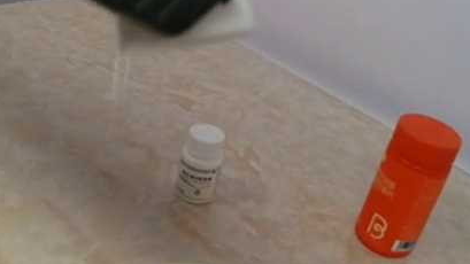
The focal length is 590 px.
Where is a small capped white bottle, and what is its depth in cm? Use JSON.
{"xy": [201, 163], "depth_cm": 45.5}
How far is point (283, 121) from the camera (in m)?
0.63
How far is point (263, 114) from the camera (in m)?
0.64
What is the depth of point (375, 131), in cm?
64.6
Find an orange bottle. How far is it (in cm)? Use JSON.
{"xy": [410, 186], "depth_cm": 41.8}
